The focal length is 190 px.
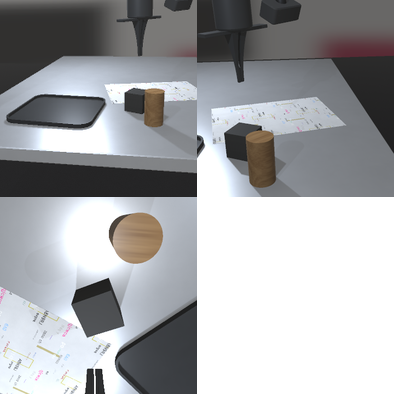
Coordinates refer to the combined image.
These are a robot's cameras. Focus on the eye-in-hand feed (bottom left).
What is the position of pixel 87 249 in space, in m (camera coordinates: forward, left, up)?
(0.250, 0.015, 0.061)

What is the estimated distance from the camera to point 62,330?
0.30 metres

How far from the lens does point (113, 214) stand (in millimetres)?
234

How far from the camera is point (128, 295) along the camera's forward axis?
0.902 feet

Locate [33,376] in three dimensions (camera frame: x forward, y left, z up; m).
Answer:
(0.334, 0.120, -0.147)

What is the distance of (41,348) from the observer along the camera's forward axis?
311 mm

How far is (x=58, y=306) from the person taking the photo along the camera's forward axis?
0.28 meters

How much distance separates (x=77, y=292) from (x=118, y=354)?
0.13 m

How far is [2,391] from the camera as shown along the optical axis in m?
0.35

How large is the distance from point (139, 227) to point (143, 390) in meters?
0.29

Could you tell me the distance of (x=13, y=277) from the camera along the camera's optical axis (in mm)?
264

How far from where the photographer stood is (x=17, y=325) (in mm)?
294

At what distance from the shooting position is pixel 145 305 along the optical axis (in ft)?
0.92

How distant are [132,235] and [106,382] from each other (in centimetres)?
27.2

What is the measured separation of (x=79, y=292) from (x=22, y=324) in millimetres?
114

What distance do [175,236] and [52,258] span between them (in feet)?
0.54

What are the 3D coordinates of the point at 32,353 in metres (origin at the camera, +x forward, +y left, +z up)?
(0.315, 0.115, -0.099)
